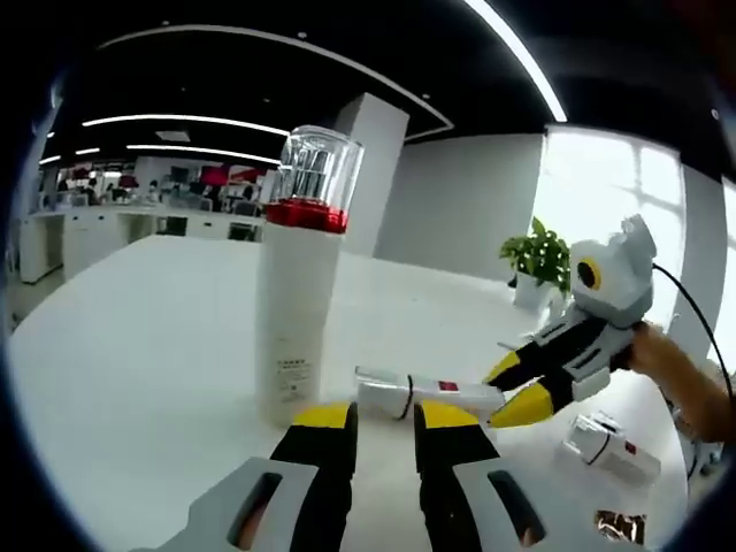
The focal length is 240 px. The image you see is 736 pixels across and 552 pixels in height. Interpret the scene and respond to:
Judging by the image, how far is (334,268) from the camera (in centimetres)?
11.8

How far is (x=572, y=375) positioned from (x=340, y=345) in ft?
0.713

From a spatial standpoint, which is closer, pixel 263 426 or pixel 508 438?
pixel 263 426

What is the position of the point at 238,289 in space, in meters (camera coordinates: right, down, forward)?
(-0.212, -0.002, 0.324)

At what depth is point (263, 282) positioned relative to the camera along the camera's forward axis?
10.6cm

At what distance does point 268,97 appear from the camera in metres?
2.487

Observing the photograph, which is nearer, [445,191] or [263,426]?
[263,426]

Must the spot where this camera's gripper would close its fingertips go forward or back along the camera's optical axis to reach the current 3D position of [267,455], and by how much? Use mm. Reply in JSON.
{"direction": "back", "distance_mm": 24}

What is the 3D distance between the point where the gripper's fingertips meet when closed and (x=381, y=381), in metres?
0.035

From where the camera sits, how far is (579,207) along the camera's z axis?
162.9 cm

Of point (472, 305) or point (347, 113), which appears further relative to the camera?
point (347, 113)

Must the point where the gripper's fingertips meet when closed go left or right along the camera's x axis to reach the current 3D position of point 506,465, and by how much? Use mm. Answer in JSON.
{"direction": "right", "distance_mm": 38}

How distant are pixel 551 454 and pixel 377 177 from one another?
2944mm

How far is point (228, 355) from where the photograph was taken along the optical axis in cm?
17.3

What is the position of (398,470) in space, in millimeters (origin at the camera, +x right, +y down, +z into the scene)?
(11, 105, 114)

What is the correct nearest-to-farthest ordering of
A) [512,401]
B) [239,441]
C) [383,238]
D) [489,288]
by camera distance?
1. [239,441]
2. [512,401]
3. [489,288]
4. [383,238]

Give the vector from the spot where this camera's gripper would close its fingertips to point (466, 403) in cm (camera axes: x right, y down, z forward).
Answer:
(6.5, 3.0, 3.0)

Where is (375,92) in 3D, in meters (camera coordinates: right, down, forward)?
(-0.054, -2.445, 2.280)

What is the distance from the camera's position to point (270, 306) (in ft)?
0.351

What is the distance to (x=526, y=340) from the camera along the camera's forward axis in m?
0.412

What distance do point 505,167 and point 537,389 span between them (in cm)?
289.3

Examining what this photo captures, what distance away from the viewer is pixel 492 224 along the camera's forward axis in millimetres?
2420

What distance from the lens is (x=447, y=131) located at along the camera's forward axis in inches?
112.83

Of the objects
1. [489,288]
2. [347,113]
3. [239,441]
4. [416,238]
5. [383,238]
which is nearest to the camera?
[239,441]

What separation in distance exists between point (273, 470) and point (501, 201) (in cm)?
284.5

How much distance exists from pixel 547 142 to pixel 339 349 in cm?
293.6

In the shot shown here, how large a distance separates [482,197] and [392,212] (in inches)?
64.58
